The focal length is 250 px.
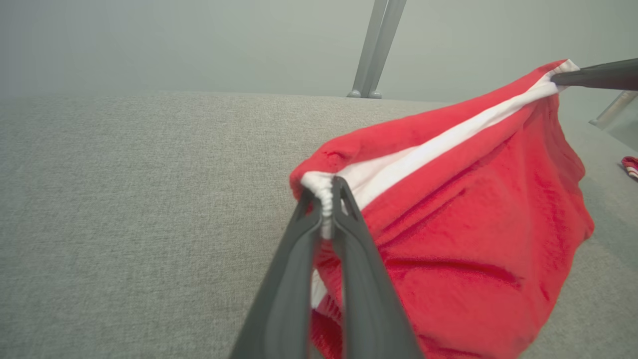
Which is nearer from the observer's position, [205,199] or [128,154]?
[205,199]

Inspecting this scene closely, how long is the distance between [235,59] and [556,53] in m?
0.94

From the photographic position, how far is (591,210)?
0.24 metres

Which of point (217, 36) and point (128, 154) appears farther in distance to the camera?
point (217, 36)

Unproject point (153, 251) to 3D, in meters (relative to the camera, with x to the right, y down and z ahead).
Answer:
(-0.105, 0.051, 0.149)

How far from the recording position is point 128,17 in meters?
0.45

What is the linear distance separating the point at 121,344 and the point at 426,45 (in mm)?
757

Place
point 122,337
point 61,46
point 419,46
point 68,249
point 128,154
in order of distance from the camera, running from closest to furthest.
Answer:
point 122,337 < point 68,249 < point 128,154 < point 61,46 < point 419,46

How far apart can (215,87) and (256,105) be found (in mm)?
354

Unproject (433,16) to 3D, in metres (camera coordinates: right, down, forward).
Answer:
(0.274, -0.372, 0.579)

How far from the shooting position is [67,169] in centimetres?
18.4

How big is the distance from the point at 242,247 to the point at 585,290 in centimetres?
26.2

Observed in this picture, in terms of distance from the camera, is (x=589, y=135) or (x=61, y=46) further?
(x=61, y=46)

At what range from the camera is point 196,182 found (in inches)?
7.54

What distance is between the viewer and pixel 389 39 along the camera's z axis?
0.59 m

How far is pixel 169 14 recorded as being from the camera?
1.526ft

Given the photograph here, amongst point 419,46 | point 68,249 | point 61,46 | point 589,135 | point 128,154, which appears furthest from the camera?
point 419,46

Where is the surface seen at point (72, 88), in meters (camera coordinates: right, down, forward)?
(-0.551, -0.181, 0.508)

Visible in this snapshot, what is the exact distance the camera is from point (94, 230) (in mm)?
153

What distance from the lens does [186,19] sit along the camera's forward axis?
477 millimetres

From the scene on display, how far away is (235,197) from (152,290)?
0.255 feet

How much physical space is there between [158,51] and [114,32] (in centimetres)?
8.1

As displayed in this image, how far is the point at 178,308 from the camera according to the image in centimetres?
13.0
